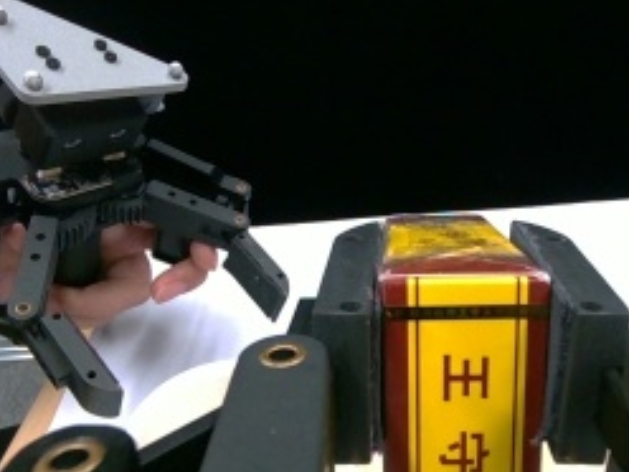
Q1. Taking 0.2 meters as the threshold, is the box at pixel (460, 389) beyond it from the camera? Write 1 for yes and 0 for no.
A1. 0

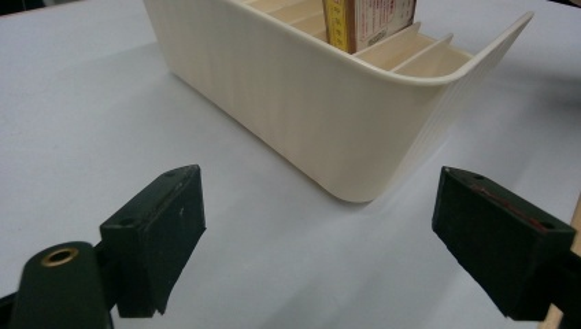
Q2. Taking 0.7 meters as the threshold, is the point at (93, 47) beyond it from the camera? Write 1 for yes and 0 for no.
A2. 0

